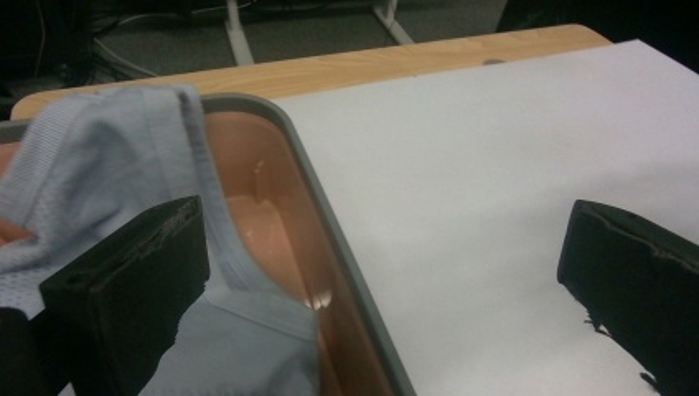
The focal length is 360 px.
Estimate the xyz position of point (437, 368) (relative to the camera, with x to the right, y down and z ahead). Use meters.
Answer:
(0.053, 0.102, 0.215)

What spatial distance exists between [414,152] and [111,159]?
242mm

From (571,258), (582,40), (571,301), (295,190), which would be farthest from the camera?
(582,40)

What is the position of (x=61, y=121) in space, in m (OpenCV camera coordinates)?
(-0.113, -0.031, 0.140)

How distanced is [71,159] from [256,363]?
0.11 m

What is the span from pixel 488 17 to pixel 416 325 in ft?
7.02

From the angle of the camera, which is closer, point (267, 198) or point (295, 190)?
point (295, 190)

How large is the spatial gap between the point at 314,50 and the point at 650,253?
1646 mm

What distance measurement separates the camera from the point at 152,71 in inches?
54.04

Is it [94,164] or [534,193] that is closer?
[94,164]

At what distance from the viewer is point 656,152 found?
0.37 metres

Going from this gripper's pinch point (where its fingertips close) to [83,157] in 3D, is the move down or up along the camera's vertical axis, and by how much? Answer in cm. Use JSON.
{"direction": "up", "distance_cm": 2.4}

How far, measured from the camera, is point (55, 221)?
15.2 centimetres

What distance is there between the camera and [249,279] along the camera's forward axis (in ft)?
0.71

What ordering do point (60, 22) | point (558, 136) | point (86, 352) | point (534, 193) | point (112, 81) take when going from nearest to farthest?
1. point (86, 352)
2. point (534, 193)
3. point (558, 136)
4. point (60, 22)
5. point (112, 81)

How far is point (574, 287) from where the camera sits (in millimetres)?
83

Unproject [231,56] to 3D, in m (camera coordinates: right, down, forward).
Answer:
(-0.490, -0.589, 1.479)

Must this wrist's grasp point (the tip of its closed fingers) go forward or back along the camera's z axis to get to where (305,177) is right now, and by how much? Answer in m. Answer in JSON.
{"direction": "forward", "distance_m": 0.073}

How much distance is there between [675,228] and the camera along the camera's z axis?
307 mm

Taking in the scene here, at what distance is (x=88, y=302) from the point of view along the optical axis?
0.05 metres

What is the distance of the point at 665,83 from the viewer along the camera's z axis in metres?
0.46

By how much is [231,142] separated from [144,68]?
4.677 ft

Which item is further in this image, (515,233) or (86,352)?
(515,233)

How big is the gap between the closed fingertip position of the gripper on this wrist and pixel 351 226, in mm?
159

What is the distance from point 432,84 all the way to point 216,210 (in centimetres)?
28.8

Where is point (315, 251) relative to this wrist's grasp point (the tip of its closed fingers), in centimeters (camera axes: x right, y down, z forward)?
(-2.8, 2.1, 8.2)

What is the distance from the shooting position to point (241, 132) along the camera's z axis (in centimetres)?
23.3
